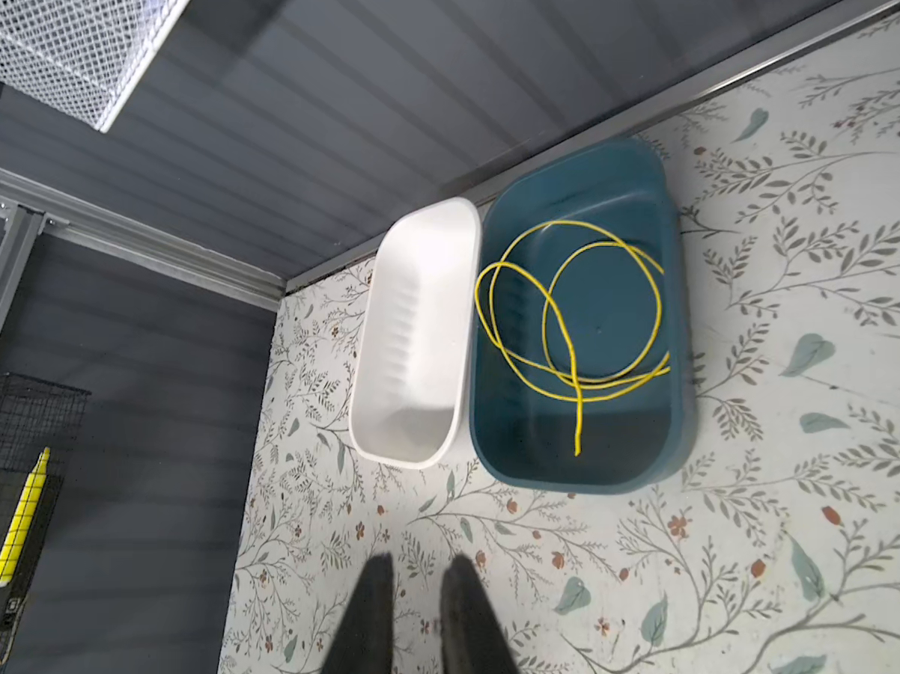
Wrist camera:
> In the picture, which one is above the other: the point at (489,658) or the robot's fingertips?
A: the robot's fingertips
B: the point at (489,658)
A
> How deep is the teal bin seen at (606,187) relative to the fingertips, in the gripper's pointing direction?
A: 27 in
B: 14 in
B
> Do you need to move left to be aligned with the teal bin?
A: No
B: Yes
A
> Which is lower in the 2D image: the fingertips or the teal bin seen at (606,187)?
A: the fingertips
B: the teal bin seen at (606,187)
A
